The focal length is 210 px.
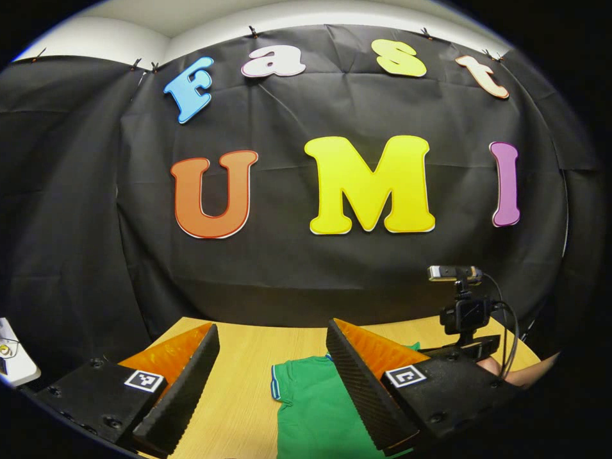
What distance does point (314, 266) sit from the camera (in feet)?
1.755

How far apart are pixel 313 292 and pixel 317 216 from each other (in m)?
0.232

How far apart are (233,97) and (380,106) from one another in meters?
0.434

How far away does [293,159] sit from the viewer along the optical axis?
1.637 ft

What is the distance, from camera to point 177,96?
1.396 ft

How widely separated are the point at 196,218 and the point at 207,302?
0.294 metres

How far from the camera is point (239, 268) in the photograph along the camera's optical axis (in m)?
0.529

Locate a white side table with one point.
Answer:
[7,354]

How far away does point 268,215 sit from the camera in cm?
51.6

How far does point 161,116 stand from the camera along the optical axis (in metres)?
0.434

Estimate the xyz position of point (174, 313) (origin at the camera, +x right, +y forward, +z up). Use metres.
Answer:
(-0.438, 0.546, -0.336)

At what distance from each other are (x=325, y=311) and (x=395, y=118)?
2.223 ft

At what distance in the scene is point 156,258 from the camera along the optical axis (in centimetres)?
50.4

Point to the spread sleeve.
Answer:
[285, 381]

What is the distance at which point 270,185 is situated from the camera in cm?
50.5

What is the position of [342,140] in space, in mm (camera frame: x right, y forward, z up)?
(105, 485, 259)
